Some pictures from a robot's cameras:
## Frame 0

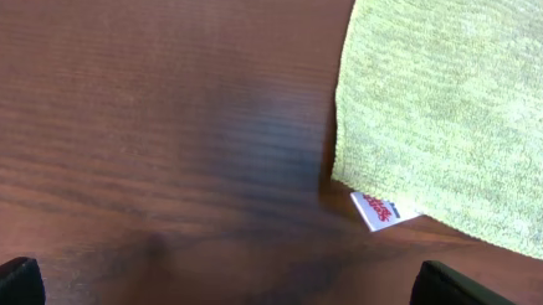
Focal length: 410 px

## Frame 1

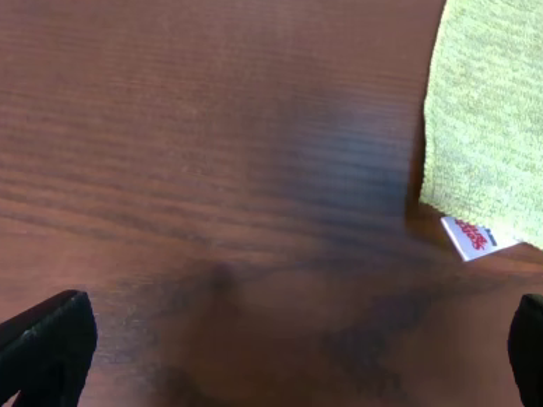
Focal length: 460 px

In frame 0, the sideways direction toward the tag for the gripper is right.
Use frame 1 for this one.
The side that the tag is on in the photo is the right.
